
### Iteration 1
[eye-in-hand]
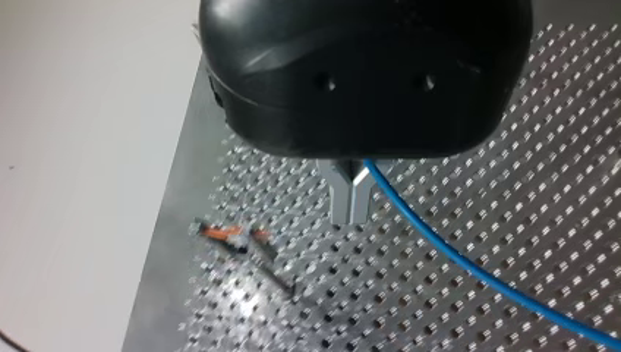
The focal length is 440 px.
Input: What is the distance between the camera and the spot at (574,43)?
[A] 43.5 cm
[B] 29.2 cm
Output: [A] 43.5 cm
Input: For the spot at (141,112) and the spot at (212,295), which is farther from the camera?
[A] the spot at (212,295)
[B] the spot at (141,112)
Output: [B] the spot at (141,112)

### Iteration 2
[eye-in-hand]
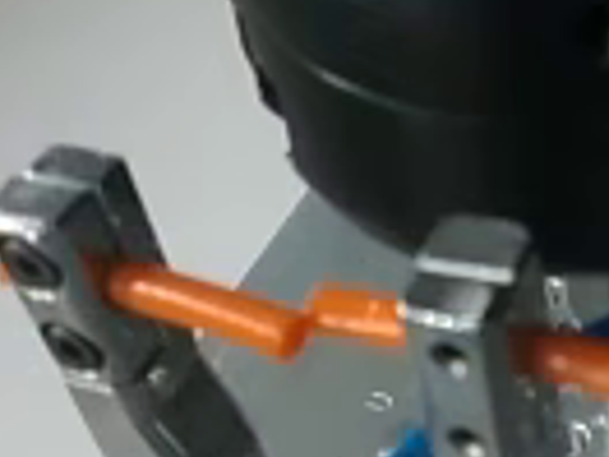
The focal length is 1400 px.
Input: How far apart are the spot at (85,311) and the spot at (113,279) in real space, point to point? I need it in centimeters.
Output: 0.3 cm
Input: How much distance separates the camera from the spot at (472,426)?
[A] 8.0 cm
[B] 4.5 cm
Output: [A] 8.0 cm
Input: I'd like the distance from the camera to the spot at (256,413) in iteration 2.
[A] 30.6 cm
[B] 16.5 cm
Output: [A] 30.6 cm
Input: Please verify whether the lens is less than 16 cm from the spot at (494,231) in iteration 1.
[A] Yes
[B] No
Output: [B] No
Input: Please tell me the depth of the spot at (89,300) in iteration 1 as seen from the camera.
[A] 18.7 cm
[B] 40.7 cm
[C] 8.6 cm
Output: [B] 40.7 cm
